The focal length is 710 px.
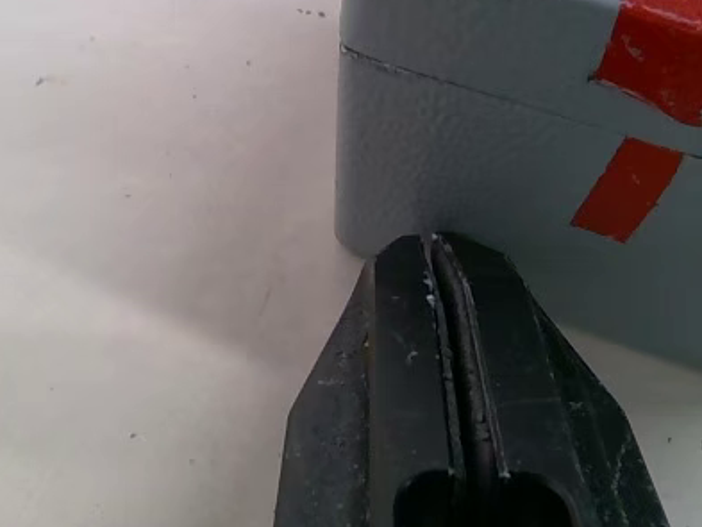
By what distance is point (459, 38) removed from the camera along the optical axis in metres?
0.071

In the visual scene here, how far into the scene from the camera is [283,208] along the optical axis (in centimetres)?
11.6

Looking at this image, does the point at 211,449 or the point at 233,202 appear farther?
the point at 233,202

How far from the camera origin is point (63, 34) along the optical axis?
0.135 m

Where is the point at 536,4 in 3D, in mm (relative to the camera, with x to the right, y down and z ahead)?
(18, -25, 65)

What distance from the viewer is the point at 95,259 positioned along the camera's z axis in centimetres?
10.9

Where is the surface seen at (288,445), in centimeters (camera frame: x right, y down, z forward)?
(-0.6, 1.6, 6.5)

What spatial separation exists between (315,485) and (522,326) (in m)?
0.027

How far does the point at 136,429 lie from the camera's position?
9.7 centimetres

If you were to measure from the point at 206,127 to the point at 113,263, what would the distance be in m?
0.030

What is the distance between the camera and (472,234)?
0.303ft

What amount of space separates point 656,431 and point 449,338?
46mm

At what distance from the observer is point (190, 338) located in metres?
0.104

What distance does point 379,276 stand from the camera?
8.2 cm

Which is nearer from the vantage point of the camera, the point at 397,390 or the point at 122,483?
the point at 397,390

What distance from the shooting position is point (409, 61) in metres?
0.075

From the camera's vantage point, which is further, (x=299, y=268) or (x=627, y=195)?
(x=299, y=268)

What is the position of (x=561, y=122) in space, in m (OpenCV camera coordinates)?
(0.023, -0.015, 0.074)

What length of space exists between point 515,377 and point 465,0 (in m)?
0.036

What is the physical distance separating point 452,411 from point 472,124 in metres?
0.032

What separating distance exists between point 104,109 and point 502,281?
8.2 centimetres

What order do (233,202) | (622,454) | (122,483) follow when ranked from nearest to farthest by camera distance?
(622,454)
(122,483)
(233,202)

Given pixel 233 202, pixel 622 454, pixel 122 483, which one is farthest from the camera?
pixel 233 202
